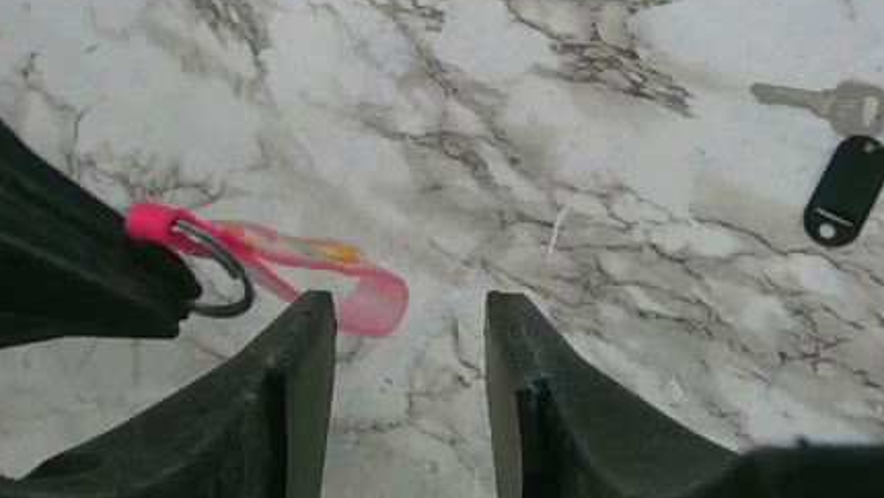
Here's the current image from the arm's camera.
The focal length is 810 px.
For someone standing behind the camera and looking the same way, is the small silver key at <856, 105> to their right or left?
Right.
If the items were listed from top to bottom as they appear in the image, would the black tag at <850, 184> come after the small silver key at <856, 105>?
Yes.
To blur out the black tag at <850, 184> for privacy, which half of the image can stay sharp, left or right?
Left.
